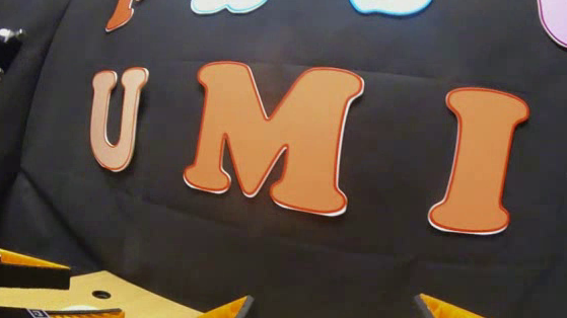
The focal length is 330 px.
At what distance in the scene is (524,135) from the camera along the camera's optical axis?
467 mm

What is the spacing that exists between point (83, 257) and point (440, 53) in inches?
43.12

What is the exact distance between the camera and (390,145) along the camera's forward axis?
55.4cm

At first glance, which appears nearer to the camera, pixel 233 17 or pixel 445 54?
pixel 445 54

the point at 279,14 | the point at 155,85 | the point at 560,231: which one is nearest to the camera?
the point at 560,231

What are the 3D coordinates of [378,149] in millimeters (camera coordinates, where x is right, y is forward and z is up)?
(169, 560, 19)

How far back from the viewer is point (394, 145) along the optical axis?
1.809 feet

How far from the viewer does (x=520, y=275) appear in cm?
45.7

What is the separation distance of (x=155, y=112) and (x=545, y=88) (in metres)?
0.856

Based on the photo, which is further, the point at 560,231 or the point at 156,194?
the point at 156,194

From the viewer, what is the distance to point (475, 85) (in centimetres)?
50.3

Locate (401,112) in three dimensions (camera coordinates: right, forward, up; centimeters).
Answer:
(20.8, 54.9, 9.4)

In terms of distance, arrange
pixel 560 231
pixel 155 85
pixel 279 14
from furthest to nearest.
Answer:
pixel 155 85, pixel 279 14, pixel 560 231

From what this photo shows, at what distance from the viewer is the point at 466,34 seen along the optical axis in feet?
1.670

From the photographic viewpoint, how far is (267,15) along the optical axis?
668 millimetres

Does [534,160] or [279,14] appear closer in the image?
[534,160]

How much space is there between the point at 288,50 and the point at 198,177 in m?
0.359

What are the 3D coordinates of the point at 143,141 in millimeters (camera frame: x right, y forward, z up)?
(-352, 761, 49)

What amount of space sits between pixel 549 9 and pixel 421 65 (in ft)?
1.137

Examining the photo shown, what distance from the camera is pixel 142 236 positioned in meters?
0.760

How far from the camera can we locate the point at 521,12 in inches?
18.31

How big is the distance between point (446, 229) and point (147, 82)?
78.6cm

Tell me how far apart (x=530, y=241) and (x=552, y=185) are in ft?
0.414
